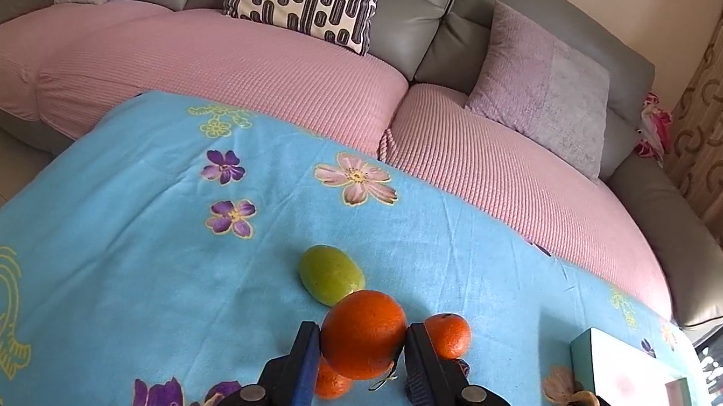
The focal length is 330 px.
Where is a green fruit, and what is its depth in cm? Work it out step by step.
Pixel: (330, 276)
Edges: (304, 286), (351, 259)
Span in the image = √((351 − 304)² + (286 − 259)²) = 54 px
Physical span ≈ 3.7 cm
Depth = focal length × physical span / span in the image = 330 × 3.7 / 54 = 22.6 cm
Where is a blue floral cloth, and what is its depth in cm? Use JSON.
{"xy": [136, 278], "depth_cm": 18.4}
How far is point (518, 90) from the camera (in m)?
0.629
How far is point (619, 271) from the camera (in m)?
0.449
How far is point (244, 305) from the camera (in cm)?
20.8
